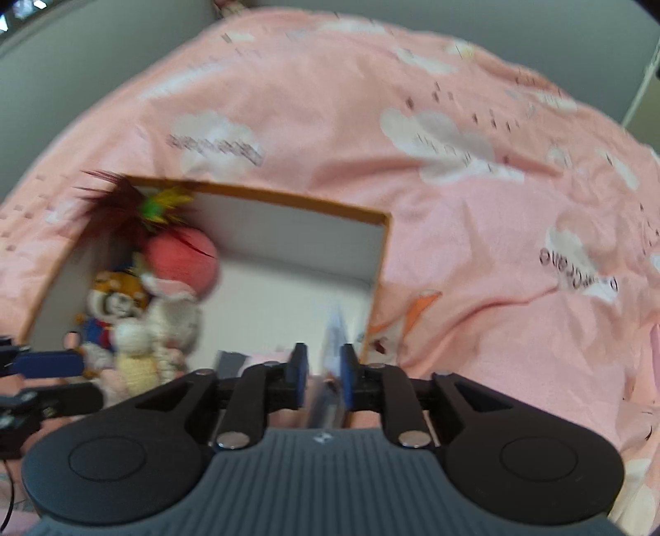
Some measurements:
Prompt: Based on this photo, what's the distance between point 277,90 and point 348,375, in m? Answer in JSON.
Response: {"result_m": 0.430}

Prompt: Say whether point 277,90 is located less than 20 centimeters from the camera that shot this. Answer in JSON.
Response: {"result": false}

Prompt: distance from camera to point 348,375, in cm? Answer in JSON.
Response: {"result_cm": 10.3}

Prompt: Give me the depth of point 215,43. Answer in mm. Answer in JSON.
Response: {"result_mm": 684}

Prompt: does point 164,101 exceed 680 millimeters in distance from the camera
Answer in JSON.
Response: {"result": false}

